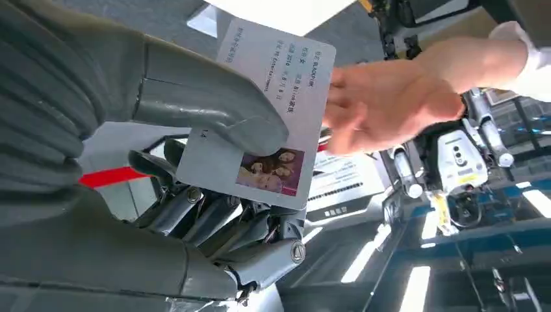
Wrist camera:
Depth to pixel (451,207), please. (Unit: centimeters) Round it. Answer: It's 176 cm away.
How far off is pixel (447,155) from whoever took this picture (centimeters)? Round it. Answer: 167 cm from the camera.
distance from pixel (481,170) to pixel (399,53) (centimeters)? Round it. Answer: 93 cm or so.
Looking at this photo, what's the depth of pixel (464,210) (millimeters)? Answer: The depth is 1750 mm.
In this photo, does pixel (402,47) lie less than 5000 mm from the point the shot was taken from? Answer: Yep
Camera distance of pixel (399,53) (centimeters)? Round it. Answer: Roughly 194 cm.
